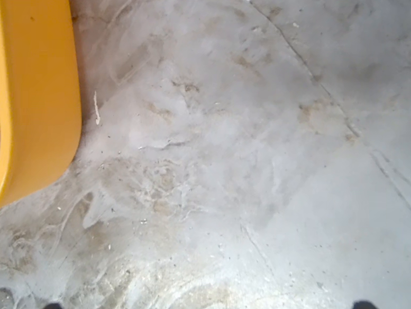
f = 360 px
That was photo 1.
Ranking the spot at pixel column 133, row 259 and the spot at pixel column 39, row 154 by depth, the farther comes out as the spot at pixel column 133, row 259.
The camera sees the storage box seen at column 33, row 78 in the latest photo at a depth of 16.1 cm.
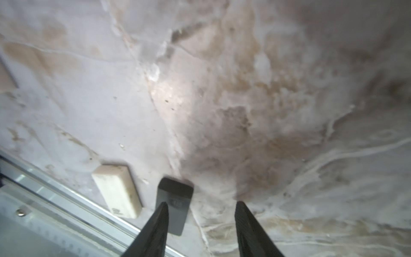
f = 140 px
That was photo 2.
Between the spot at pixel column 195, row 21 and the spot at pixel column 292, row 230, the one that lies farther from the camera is the spot at pixel column 292, row 230.
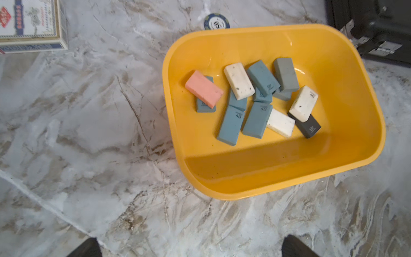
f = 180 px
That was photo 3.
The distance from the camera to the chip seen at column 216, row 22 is 29.0 cm.
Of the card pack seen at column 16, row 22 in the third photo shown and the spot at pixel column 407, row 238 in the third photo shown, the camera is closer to the card pack seen at column 16, row 22 in the third photo shown.
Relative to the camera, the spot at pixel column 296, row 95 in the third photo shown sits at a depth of 28.5 cm.
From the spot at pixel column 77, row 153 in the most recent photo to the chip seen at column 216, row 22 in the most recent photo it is 25.6 cm.
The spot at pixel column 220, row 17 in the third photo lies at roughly 29.4 cm from the camera.
